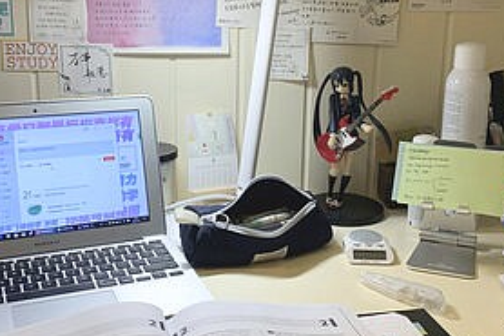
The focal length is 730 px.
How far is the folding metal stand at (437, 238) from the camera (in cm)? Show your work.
Endpoints: (440, 208), (440, 275)
Actual size ~ 10.4 cm
Size in pixels = 275 - 208 = 67 px
Depth = focal length * actual size / size in pixels = 730 * 10.4 / 67 = 113.3 cm
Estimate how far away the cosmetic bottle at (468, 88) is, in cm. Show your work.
Endpoints: (472, 42), (462, 142)
Actual size ~ 16.5 cm
Size in pixels = sqrt((472 - 462)**2 + (142 - 42)**2) = 100 px
Depth = focal length * actual size / size in pixels = 730 * 16.5 / 100 = 120.5 cm
